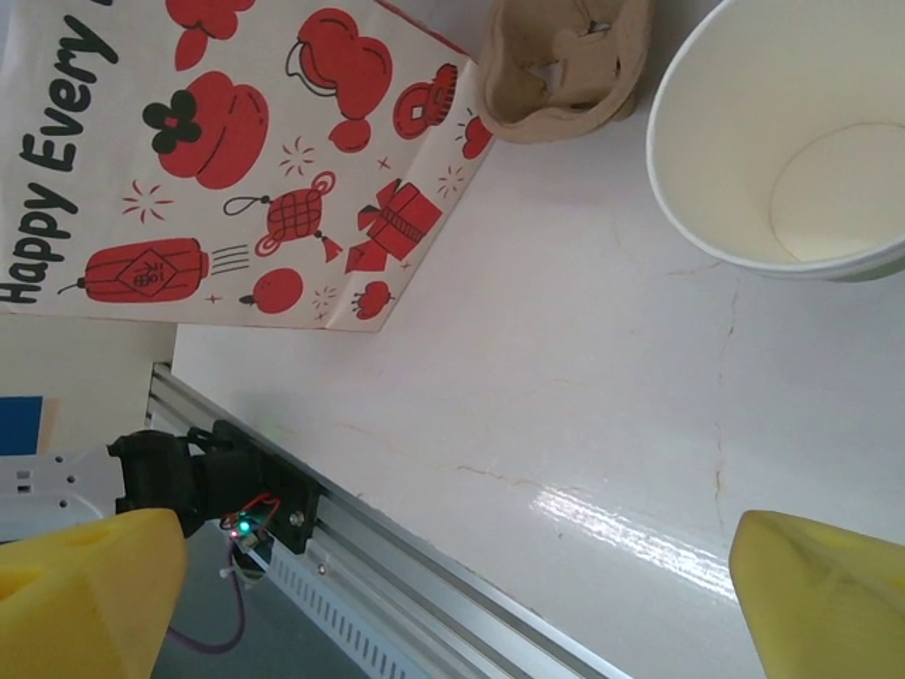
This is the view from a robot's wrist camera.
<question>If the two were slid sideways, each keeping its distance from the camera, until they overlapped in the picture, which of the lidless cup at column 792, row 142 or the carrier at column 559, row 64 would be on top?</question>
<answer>the lidless cup</answer>
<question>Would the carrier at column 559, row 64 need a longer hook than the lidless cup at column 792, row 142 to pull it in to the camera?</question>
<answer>yes</answer>
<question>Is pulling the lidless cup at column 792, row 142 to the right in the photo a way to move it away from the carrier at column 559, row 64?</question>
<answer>yes</answer>
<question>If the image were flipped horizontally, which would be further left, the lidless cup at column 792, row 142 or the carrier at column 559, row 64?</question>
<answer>the lidless cup</answer>
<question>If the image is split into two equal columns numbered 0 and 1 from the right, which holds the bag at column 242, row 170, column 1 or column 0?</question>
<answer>column 1</answer>
